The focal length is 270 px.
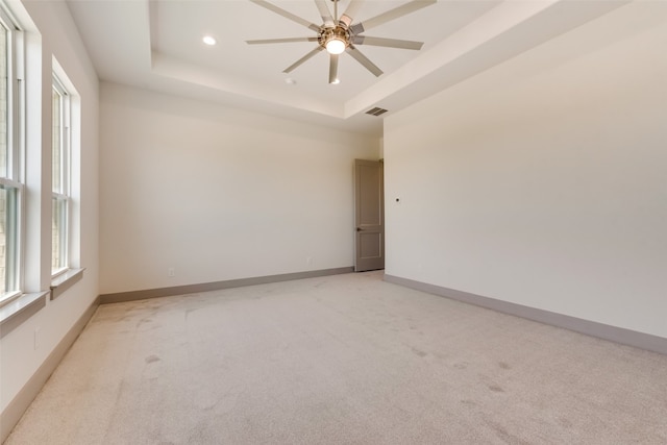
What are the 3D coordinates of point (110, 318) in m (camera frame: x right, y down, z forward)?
(-2.53, 1.09, 3.12)

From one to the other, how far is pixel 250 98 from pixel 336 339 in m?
3.74

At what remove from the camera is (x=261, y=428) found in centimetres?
145

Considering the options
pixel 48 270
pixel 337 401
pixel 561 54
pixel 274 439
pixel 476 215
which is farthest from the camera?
pixel 476 215

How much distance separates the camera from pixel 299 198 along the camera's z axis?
5.29m

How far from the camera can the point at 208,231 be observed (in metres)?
4.42

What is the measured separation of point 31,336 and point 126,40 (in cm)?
289

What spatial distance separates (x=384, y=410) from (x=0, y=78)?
3099 millimetres

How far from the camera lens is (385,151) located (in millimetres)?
5160

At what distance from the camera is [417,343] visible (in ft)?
8.07

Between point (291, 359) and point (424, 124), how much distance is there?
153 inches

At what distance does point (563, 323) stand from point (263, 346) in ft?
9.93

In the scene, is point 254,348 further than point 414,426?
Yes

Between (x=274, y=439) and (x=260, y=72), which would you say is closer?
(x=274, y=439)

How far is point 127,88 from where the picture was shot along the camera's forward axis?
387 cm

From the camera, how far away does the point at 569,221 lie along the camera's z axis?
112 inches

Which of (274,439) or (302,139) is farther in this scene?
(302,139)

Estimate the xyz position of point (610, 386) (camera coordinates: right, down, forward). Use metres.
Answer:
(1.84, 1.09, 1.83)

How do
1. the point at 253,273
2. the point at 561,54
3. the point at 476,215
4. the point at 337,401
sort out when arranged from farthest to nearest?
the point at 253,273
the point at 476,215
the point at 561,54
the point at 337,401

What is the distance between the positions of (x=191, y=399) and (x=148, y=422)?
9.1 inches

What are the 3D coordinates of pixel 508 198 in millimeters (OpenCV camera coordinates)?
(2130, -293, 3346)

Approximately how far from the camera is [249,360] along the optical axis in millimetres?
2182

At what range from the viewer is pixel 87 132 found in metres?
3.05
